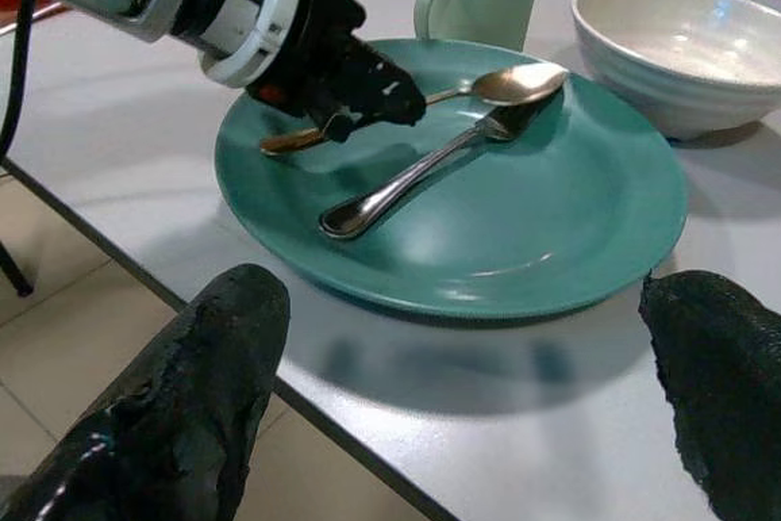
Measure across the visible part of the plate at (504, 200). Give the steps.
Physical span: about 20.3 cm
Edges: (237, 217), (685, 189)
Span in pixels = sqrt((685 - 237)^2 + (217 - 189)^2) = 449 px
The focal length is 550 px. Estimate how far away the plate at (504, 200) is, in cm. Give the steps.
Distance from the camera = focal length * physical span / span in pixels = 550 * 20.3 / 449 = 24.9 cm
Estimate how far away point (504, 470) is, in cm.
18.8
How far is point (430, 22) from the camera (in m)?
0.364
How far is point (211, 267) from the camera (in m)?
0.242
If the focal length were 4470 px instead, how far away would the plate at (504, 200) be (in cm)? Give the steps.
Distance from the camera = focal length * physical span / span in pixels = 4470 * 20.3 / 449 = 202.1 cm
